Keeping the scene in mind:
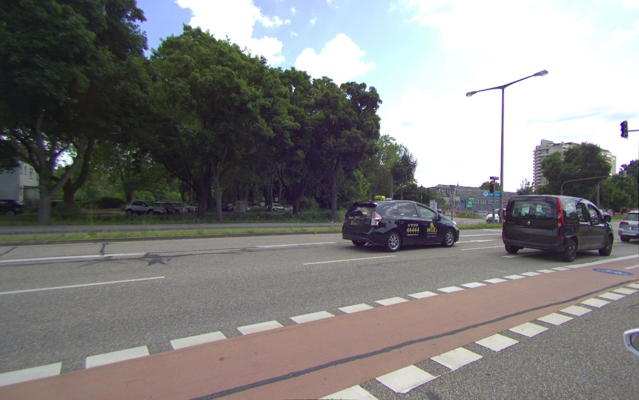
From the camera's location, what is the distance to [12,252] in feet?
26.1

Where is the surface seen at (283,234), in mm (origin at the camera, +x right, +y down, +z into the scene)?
(-1572, 1275, 13439)

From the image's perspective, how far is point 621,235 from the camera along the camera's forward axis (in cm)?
1545

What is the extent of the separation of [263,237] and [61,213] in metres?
17.6

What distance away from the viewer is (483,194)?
262ft

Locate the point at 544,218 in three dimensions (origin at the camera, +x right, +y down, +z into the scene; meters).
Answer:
(6.20, 0.43, 9.11)

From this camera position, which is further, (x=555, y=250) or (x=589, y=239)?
(x=589, y=239)

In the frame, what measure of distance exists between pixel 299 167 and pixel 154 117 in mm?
11474

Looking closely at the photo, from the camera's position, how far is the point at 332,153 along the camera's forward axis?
26.4 meters

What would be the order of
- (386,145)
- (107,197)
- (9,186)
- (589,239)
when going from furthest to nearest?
(386,145), (107,197), (9,186), (589,239)

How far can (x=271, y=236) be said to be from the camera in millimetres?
12692

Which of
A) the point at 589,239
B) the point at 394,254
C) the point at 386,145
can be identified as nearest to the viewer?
the point at 394,254

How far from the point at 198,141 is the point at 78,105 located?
6.57m

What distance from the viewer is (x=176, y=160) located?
105ft

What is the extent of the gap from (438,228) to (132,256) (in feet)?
29.8

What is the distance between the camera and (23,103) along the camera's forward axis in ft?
58.5

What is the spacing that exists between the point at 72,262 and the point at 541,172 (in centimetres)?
6359

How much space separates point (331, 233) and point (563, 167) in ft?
175

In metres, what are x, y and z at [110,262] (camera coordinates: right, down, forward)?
(-4.60, 1.26, 7.13)

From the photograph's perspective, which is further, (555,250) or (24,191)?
(24,191)

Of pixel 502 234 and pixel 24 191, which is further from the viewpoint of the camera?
pixel 24 191

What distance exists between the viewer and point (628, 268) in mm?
7918

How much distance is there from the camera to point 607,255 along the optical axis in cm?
985
